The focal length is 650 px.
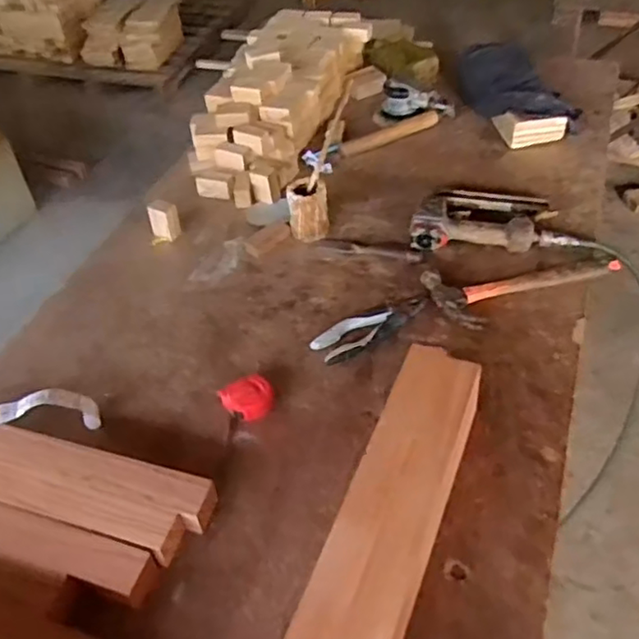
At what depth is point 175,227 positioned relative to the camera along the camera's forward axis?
1.11 meters

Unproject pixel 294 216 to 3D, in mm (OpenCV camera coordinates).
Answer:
(-42, -174, 1095)

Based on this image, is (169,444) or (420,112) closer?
(169,444)

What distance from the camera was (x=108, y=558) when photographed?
2.303ft

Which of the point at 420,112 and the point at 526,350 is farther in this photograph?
the point at 420,112

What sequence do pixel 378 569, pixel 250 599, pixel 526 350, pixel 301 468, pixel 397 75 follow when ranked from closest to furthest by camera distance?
pixel 378 569, pixel 250 599, pixel 301 468, pixel 526 350, pixel 397 75

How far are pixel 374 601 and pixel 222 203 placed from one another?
0.80 metres

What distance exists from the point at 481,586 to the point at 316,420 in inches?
11.82

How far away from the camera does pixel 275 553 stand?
2.439 ft

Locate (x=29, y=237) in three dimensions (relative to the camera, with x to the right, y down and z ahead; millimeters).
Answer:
(-1021, -288, 2277)

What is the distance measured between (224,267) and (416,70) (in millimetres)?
641

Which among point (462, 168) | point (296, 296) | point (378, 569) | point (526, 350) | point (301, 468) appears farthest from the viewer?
point (462, 168)

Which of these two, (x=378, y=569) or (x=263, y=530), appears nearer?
(x=378, y=569)

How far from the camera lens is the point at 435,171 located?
49.02 inches

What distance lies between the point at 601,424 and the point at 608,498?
38.7 centimetres

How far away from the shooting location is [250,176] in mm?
1180

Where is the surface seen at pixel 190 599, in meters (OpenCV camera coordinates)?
(-0.141, 0.307, 0.707)

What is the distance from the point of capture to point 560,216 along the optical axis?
1.12m

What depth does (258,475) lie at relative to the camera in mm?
832

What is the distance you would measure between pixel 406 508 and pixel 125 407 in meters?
0.43

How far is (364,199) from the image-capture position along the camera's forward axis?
1.20 m

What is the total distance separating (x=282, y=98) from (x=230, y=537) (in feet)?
2.74

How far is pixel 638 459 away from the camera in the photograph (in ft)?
5.33
